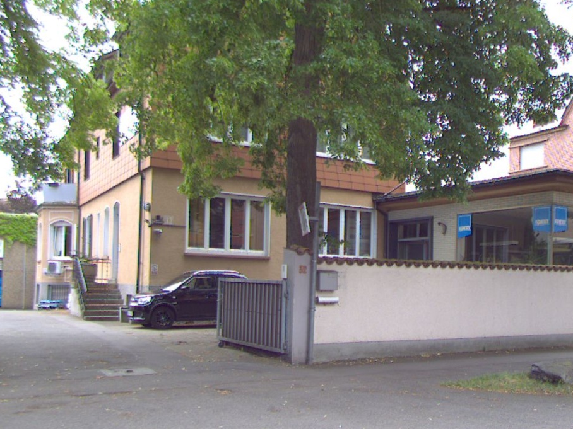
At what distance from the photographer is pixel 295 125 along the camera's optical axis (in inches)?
477

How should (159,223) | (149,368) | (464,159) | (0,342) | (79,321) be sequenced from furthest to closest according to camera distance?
(159,223)
(79,321)
(0,342)
(464,159)
(149,368)

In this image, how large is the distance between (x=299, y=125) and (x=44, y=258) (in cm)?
2203

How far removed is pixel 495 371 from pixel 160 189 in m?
12.5

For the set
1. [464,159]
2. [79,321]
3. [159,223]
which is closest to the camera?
[464,159]

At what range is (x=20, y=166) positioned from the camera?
44.2 feet

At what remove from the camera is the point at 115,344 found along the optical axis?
1172cm

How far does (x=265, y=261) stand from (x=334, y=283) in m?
9.71

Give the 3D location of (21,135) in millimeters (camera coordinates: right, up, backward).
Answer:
(-5677, 1601, -13928)

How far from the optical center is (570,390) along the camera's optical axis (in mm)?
8096

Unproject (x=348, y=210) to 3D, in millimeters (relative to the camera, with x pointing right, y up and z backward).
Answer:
(2280, 144, -22877)

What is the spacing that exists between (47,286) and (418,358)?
24370mm

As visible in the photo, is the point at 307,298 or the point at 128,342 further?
the point at 128,342

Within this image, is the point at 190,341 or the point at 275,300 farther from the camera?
the point at 190,341

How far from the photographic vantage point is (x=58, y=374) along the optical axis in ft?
27.7

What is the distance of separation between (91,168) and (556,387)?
72.3 ft

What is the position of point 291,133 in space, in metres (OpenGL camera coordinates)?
(0.11, 1.48, -12.06)

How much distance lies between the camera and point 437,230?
67.0 feet

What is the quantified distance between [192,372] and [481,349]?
19.9 feet

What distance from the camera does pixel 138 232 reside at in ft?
64.0

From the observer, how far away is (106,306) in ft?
67.4

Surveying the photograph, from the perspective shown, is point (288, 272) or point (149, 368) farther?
point (288, 272)

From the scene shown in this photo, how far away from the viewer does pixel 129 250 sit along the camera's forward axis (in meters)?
20.5
